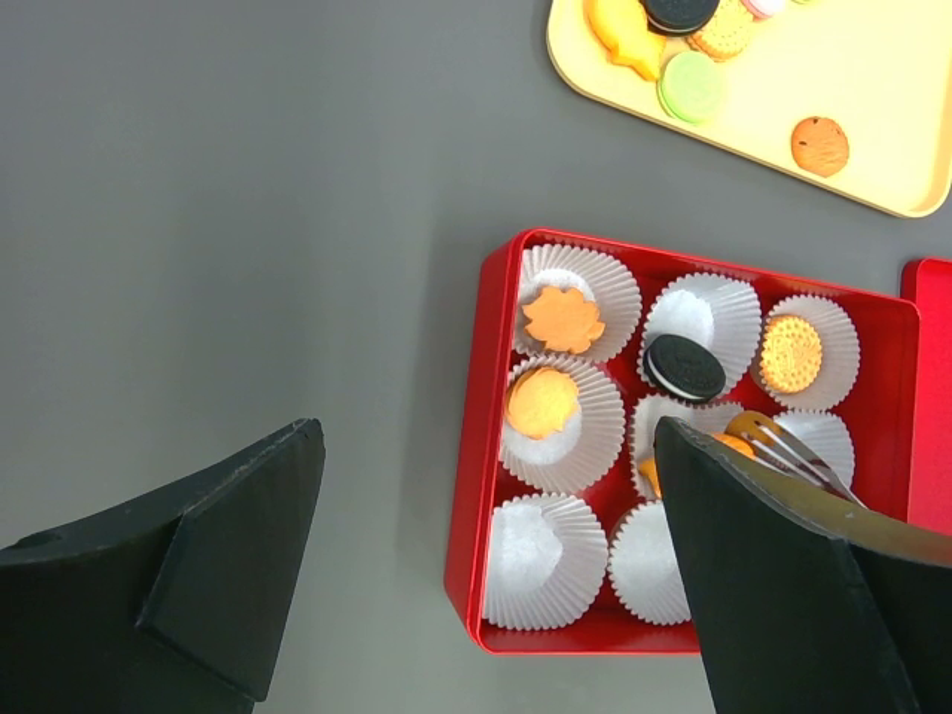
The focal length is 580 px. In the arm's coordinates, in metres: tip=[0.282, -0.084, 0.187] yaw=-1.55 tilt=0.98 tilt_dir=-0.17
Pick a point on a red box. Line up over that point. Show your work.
Red box: at (878, 409)
Spot straight below the gripper: (404, 418)
Error right in the image ≈ 0.279 m
Error up in the image ≈ 0.003 m
Image right, in the arm's axes = (cos(yaw), sin(yaw)) = (cos(-1.55), sin(-1.55)) = (0.021, -1.000)
Image up, in the arm's axes = (-sin(yaw), cos(yaw)) = (1.000, 0.021)
Move = error right · image right + error up · image up = 0.279 · (0.021, -1.000) + 0.003 · (1.000, 0.021) = (0.009, -0.279) m
Target = tip + move = (0.282, -0.084) + (0.009, -0.279) = (0.291, -0.363) m
Length of the move = √(0.009² + (-0.279)²) = 0.279 m
Lined up to begin with (within 0.02 m)? 0.279 ≥ 0.02, so no
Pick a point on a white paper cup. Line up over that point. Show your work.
White paper cup: at (546, 539)
Spot straight below the gripper: (404, 418)
Error right in the image ≈ 0.078 m
Error up in the image ≈ -0.067 m
Image right, in the arm's axes = (cos(yaw), sin(yaw)) = (cos(-1.55), sin(-1.55)) = (0.021, -1.000)
Image up, in the arm's axes = (-sin(yaw), cos(yaw)) = (1.000, 0.021)
Move = error right · image right + error up · image up = 0.078 · (0.021, -1.000) + (-0.067) · (1.000, 0.021) = (-0.065, -0.079) m
Target = tip + move = (0.282, -0.084) + (-0.065, -0.079) = (0.217, -0.163) m
Length of the move = √((-0.065)² + (-0.079)²) = 0.102 m
Lined up to begin with (within 0.02 m)? 0.102 ≥ 0.02, so no
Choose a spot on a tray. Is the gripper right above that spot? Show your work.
Tray: at (864, 66)
Spot straight below the gripper: (404, 418)
Error right in the image ≈ 0.314 m
Error up in the image ≈ 0.241 m
Image right, in the arm's axes = (cos(yaw), sin(yaw)) = (cos(-1.55), sin(-1.55)) = (0.021, -1.000)
Image up, in the arm's axes = (-sin(yaw), cos(yaw)) = (1.000, 0.021)
Move = error right · image right + error up · image up = 0.314 · (0.021, -1.000) + 0.241 · (1.000, 0.021) = (0.248, -0.309) m
Target = tip + move = (0.282, -0.084) + (0.248, -0.309) = (0.530, -0.393) m
Length of the move = √(0.248² + (-0.309)²) = 0.396 m
Lined up (within 0.02 m)? 0.396 ≥ 0.02, so no
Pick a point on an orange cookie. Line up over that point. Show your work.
Orange cookie: at (563, 320)
Spot straight below the gripper: (404, 418)
Error right in the image ≈ 0.082 m
Error up in the image ≈ 0.052 m
Image right, in the arm's axes = (cos(yaw), sin(yaw)) = (cos(-1.55), sin(-1.55)) = (0.021, -1.000)
Image up, in the arm's axes = (-sin(yaw), cos(yaw)) = (1.000, 0.021)
Move = error right · image right + error up · image up = 0.082 · (0.021, -1.000) + 0.052 · (1.000, 0.021) = (0.054, -0.081) m
Target = tip + move = (0.282, -0.084) + (0.054, -0.081) = (0.336, -0.165) m
Length of the move = √(0.054² + (-0.081)²) = 0.097 m
Lined up to begin with (within 0.02 m)? 0.097 ≥ 0.02, so no
